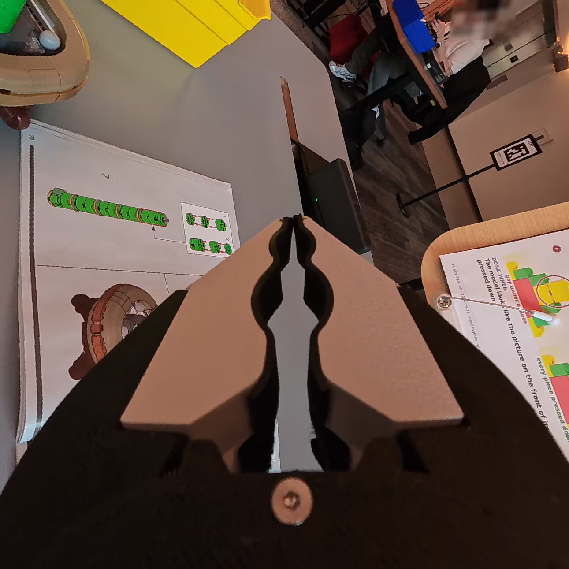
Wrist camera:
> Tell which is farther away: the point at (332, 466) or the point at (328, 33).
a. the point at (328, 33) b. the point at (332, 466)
a. the point at (328, 33)
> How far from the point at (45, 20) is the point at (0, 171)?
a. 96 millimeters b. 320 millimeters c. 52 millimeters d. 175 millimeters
a. 96 millimeters
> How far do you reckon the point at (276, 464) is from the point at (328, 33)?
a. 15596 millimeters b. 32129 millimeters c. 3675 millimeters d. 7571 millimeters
c. 3675 millimeters
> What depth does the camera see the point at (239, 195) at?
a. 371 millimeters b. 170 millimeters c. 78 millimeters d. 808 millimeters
a. 371 millimeters
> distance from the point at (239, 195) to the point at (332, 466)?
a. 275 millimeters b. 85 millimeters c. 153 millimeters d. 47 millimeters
a. 275 millimeters
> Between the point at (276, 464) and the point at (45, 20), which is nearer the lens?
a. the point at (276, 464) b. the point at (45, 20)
b. the point at (45, 20)
